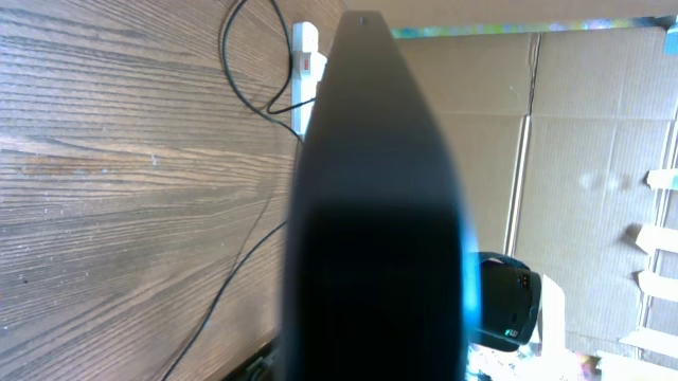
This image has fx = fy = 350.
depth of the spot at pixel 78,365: 14 inches
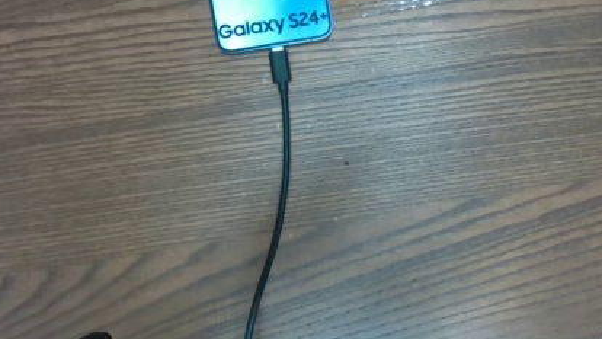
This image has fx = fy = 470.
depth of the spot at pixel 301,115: 13 inches
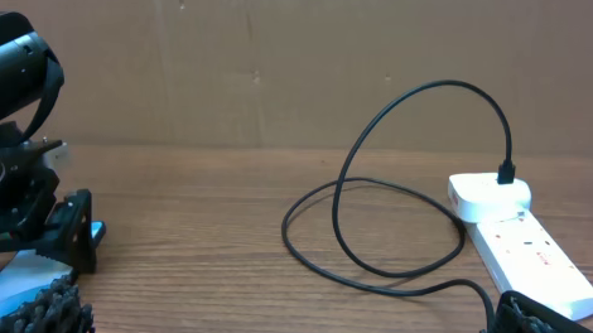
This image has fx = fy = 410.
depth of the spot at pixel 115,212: 20 inches
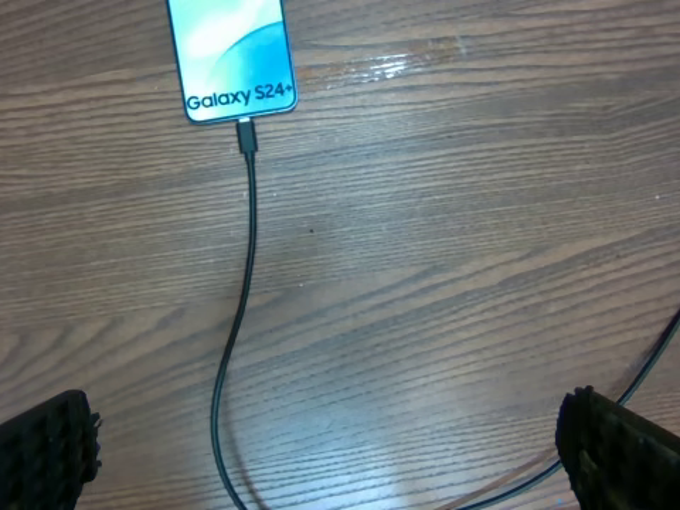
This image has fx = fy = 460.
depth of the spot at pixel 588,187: 13 inches
